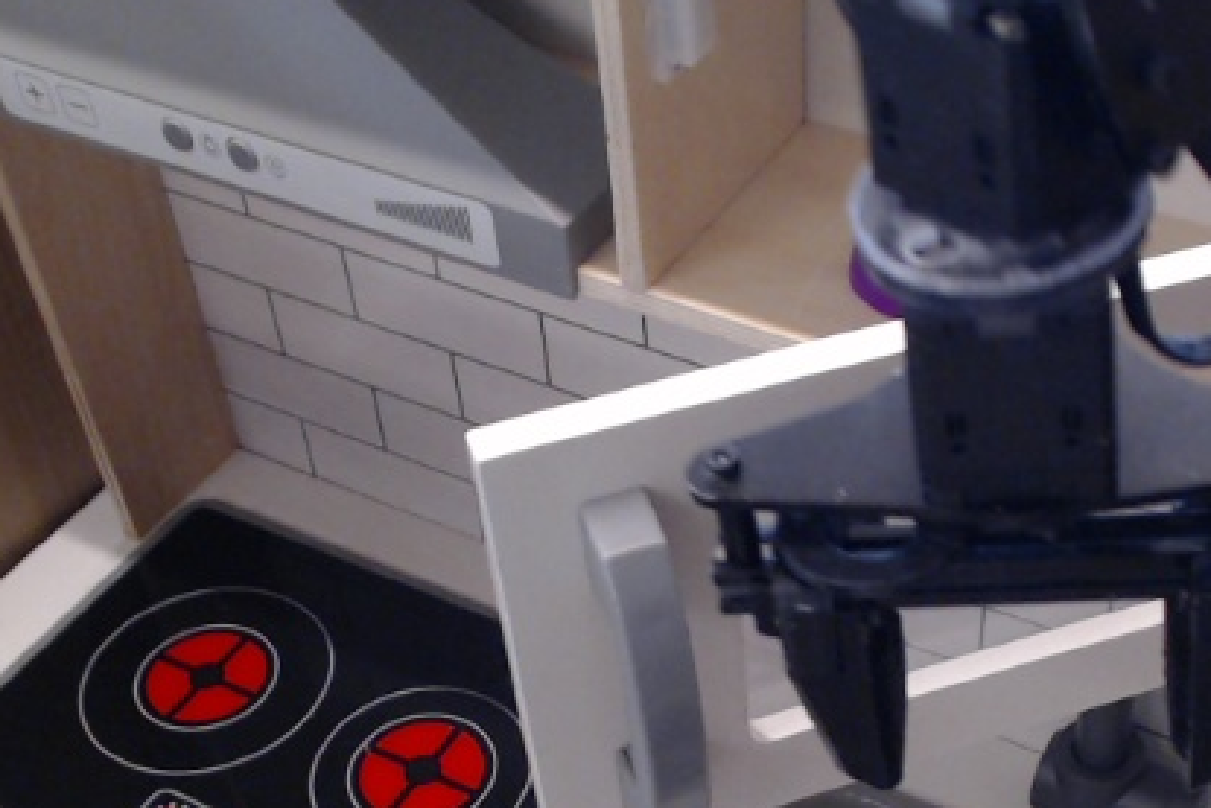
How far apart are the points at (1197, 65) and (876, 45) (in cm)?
3.9
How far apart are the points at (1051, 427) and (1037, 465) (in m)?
0.007
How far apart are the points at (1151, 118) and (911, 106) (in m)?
0.03
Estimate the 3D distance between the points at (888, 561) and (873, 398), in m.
0.03
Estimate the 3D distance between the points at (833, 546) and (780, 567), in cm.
0.9
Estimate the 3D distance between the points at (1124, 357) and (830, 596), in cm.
6.1
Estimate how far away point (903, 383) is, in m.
0.29
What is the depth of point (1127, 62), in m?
0.21
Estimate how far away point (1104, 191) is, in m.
0.23
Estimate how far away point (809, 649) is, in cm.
28.4
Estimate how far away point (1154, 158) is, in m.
0.22
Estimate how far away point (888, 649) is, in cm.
31.4
